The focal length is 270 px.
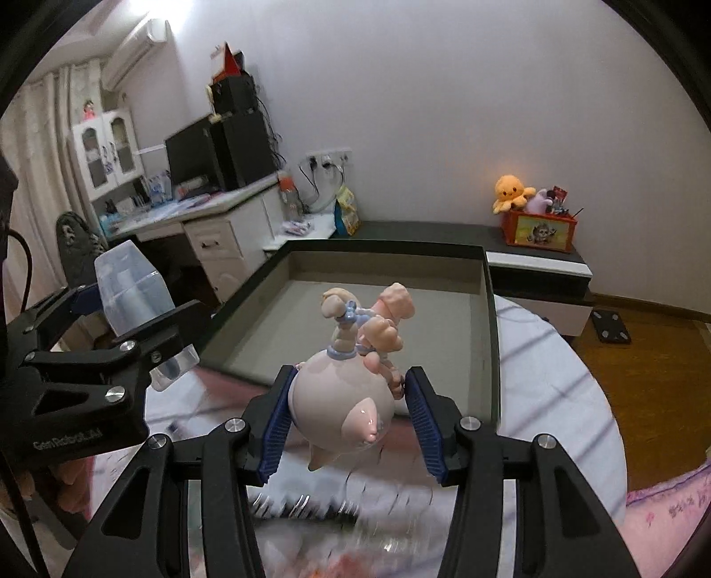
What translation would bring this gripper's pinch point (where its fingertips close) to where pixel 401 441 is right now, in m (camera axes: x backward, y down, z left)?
(-0.043, 0.058, -0.034)

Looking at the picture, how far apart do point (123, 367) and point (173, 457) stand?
3.9 cm

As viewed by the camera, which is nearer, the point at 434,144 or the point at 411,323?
the point at 411,323

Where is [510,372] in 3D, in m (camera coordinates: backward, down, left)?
(-0.215, 0.062, -0.147)

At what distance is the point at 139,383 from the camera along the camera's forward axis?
72 millimetres

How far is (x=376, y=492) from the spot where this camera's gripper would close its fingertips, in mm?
100

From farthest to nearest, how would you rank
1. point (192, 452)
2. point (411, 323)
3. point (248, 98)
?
point (248, 98) → point (411, 323) → point (192, 452)

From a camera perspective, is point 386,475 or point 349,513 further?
point 386,475

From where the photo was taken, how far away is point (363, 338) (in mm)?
96

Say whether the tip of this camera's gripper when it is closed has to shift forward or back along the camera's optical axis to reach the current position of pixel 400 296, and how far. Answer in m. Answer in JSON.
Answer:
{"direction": "back", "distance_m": 0.019}

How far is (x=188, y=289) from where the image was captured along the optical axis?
6.265ft

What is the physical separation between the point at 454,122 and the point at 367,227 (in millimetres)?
660

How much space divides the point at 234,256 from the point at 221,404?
96.8 centimetres

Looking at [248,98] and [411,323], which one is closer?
[411,323]

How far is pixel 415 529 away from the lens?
0.426 ft

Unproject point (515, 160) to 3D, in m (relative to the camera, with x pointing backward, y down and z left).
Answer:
(-0.921, -0.636, -0.728)

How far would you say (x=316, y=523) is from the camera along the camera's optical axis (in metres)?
0.14

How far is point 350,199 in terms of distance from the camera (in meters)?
1.23

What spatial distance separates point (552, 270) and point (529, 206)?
26.6cm

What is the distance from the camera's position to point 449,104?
0.88 m

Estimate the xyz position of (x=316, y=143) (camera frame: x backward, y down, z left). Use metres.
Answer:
(-1.173, -0.791, 0.163)

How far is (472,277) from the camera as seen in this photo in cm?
30.9

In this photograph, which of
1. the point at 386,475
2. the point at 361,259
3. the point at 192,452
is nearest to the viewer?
the point at 192,452

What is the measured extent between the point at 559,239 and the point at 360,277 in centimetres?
102.4

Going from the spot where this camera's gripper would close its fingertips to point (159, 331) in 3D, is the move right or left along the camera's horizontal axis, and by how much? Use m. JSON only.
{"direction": "left", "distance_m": 0.077}

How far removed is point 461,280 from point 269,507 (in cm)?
31.1

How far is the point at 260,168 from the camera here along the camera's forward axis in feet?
3.79
